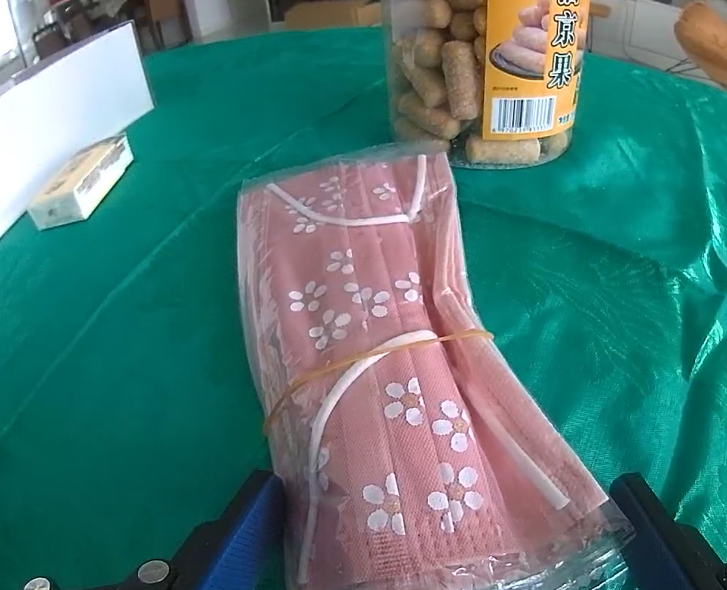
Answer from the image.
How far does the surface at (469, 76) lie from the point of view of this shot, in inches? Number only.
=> 7.4
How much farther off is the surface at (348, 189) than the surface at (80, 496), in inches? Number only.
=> 2.3
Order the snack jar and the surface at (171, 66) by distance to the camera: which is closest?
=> snack jar
